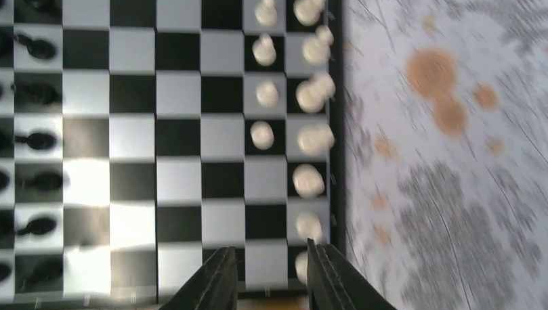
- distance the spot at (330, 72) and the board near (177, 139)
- 12.6cm.
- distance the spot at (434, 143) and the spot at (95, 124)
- 27.0cm.
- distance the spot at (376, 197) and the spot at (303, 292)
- 9.7cm.
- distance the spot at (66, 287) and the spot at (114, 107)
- 13.1cm.
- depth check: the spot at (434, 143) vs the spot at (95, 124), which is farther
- The spot at (434, 143).
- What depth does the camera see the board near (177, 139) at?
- 21.1cm.
